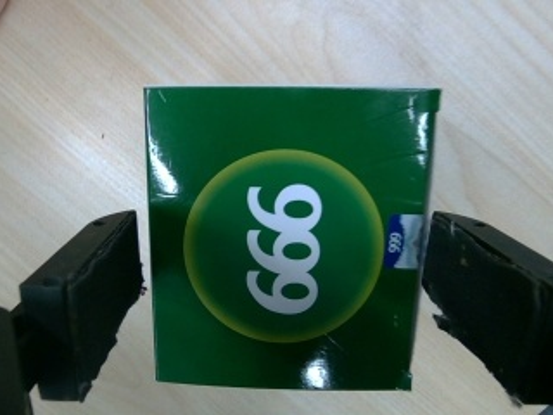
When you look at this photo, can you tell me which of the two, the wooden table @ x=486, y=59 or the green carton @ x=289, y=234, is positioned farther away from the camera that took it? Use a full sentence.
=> Of the two, the wooden table @ x=486, y=59 and the green carton @ x=289, y=234, the farther is the wooden table.
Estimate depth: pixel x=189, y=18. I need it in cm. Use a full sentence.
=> Seen from the camera, pixel x=189, y=18 lies at a depth of 16.0 cm.
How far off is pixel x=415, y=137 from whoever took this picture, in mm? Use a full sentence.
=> From where the picture was taken, pixel x=415, y=137 is about 96 mm away.
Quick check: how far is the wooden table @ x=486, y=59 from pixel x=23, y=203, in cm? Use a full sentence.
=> Measured point to point, the wooden table @ x=486, y=59 and pixel x=23, y=203 are 22.2 cm apart.
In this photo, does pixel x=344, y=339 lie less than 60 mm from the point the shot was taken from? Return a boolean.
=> false
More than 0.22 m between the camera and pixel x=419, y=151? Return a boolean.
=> false
